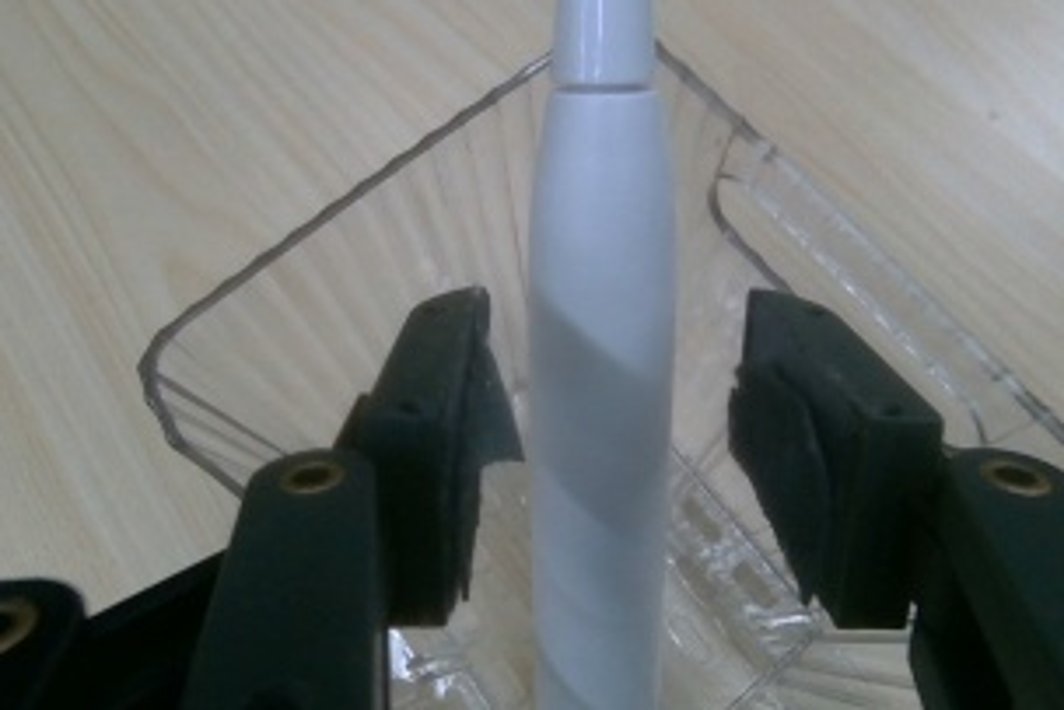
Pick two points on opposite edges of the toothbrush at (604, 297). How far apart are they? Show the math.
True size ≈ 1.8 cm
Edge pixels: (530, 297), (673, 297)
Size in the image = 673 − 530 = 143 px
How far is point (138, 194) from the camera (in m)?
0.247
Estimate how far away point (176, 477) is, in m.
0.208
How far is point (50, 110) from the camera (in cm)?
26.2
